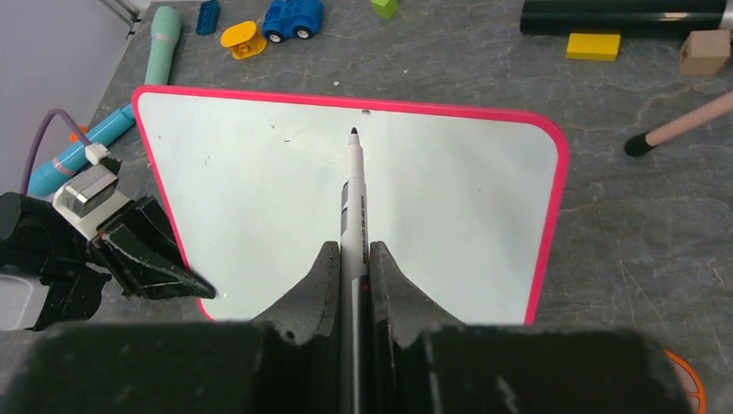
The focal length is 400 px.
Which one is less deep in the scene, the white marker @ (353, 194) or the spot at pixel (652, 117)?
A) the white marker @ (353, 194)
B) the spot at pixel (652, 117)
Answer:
A)
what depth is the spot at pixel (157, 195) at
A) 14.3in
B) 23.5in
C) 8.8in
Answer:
B)
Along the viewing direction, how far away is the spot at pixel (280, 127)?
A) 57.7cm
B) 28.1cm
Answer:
B)
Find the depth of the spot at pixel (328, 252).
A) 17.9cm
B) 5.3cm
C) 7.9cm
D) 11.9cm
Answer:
D)
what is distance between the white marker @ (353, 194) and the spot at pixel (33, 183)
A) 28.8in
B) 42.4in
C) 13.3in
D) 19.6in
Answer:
A)
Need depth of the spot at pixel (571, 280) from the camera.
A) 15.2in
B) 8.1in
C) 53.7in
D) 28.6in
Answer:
A)
